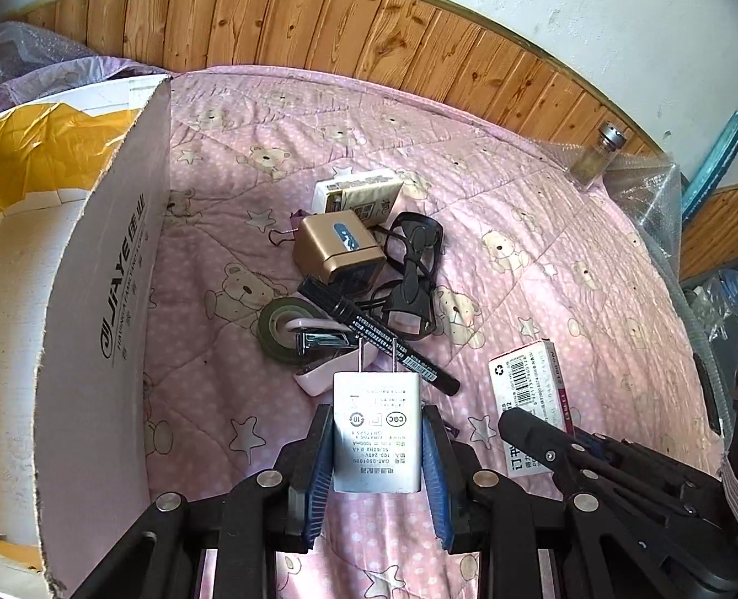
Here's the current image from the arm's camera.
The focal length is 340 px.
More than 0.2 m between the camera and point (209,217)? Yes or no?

yes

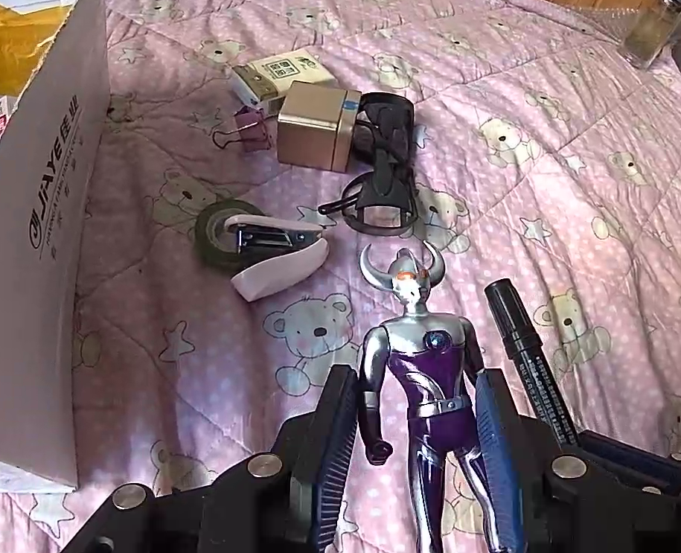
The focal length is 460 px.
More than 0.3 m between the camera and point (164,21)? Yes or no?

yes

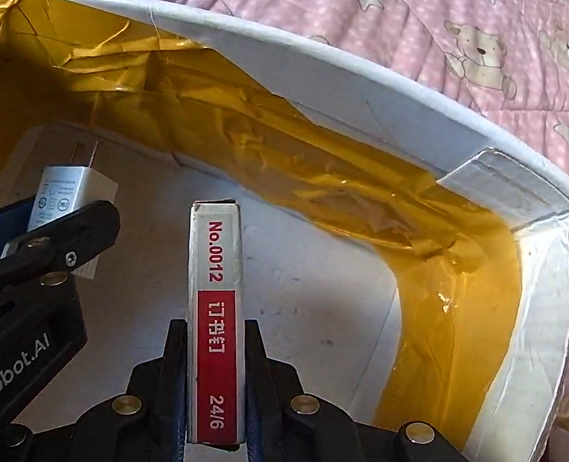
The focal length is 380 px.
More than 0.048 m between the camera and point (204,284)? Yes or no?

yes

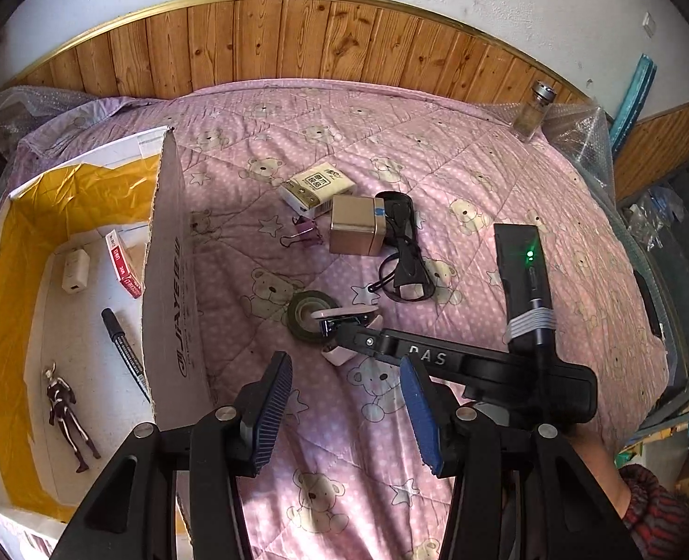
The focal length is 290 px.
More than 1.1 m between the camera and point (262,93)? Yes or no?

no

